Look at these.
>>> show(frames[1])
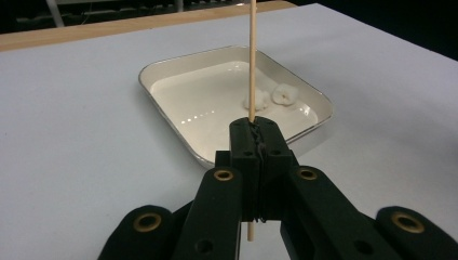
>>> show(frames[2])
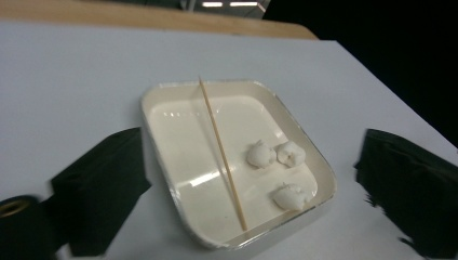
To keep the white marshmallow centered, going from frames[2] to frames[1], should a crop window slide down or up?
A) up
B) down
A
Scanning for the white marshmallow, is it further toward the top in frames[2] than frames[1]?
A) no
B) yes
A
